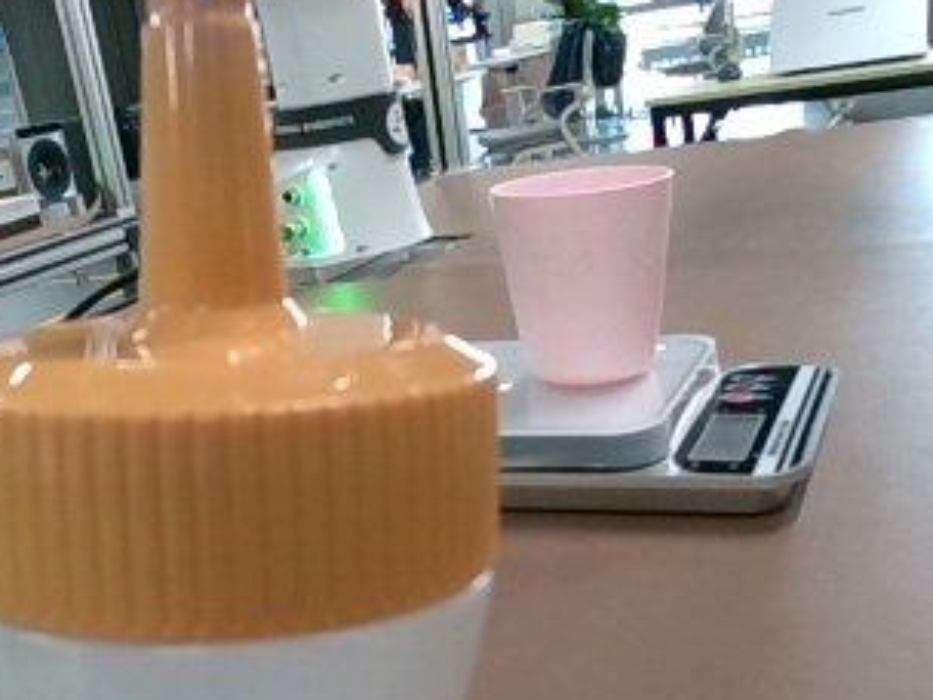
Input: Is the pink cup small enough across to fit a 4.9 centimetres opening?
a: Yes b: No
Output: b
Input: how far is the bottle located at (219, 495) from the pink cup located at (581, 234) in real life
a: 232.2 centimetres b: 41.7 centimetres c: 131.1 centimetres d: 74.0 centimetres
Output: b
